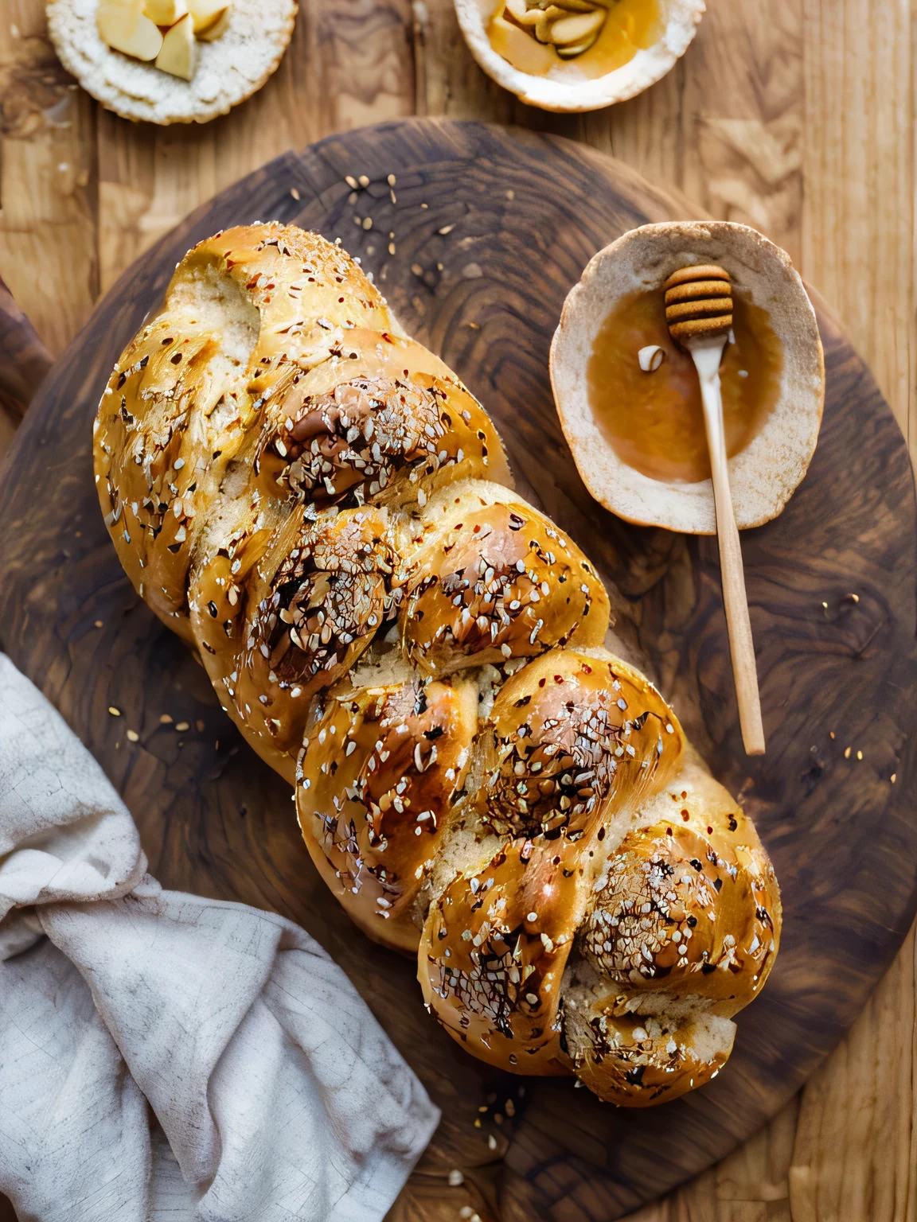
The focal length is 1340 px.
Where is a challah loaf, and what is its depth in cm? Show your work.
Location: (431, 671)
Endpoints: (175, 274), (700, 1080)
Size in the image = √((700 − 175)² + (1080 − 274)²) = 962 px
Actual size ≈ 28.8 cm
Distance = focal length × actual size / size in the image = 1340 × 28.8 / 962 = 40.1 cm
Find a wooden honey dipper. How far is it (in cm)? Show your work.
Location: (708, 344)
Endpoints: (693, 268), (756, 752)
Size in the image = √((756 − 693)² + (752 − 268)²) = 488 px
Actual size ≈ 16.3 cm
Distance = focal length × actual size / size in the image = 1340 × 16.3 / 488 = 44.8 cm
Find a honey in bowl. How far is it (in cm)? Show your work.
Location: (674, 389)
Endpoints: (590, 403), (780, 367)
Size in the image = √((780 − 590)² + (403 − 367)²) = 193 px
Actual size ≈ 6.7 cm
Distance = focal length × actual size / size in the image = 1340 × 6.7 / 193 = 46.5 cm
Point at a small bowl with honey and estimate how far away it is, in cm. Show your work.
Location: (663, 385)
Endpoints: (677, 221), (697, 531)
Size in the image = √((697 − 677)² + (531 − 221)²) = 311 px
Actual size ≈ 10.6 cm
Distance = focal length × actual size / size in the image = 1340 × 10.6 / 311 = 45.7 cm
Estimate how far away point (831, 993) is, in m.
0.457
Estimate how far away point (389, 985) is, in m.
0.461
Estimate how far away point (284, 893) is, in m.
0.466
